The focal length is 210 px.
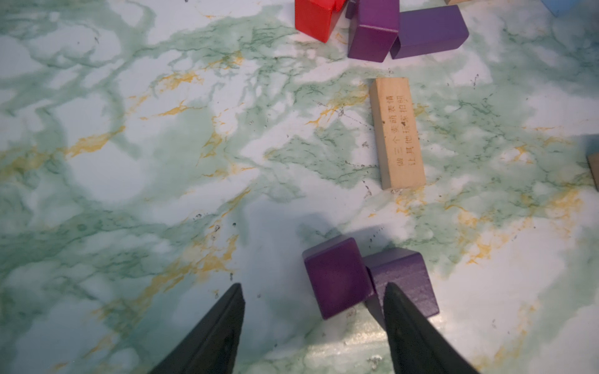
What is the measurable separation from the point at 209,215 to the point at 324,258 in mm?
81

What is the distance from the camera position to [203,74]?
0.156 metres

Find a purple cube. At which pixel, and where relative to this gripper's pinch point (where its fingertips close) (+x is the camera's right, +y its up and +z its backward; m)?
(337, 275), offset (0.014, 0.002, -0.013)

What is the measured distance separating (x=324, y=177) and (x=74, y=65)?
0.633 ft

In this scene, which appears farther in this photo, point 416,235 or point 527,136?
point 527,136

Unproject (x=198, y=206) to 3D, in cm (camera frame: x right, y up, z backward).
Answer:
(-7.4, -1.9, -13.9)

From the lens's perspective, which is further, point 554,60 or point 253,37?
point 554,60

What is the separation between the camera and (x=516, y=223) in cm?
15.5

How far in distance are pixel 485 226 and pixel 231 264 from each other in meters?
0.180

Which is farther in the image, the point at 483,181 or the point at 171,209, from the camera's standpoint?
the point at 483,181

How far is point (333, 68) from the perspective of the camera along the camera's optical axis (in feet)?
0.546

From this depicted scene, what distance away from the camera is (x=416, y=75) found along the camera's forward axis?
0.173 metres

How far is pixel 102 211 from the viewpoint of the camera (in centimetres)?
13.4

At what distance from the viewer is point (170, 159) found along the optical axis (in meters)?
0.143

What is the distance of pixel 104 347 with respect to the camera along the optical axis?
0.122 metres

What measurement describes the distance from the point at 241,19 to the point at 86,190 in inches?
6.20

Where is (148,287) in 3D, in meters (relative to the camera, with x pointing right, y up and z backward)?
(-0.099, -0.064, -0.128)

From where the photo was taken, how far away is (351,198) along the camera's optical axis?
14.8 cm
